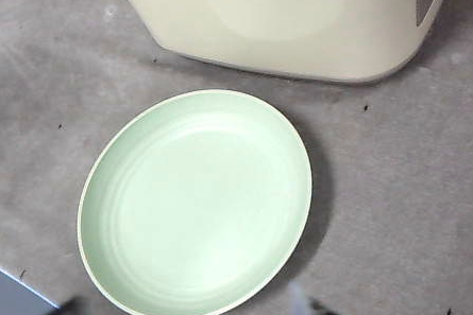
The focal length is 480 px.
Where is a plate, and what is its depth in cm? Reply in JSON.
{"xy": [196, 203], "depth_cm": 39.2}
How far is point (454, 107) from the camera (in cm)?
34.6
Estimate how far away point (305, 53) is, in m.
0.352
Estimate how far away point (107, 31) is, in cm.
52.3
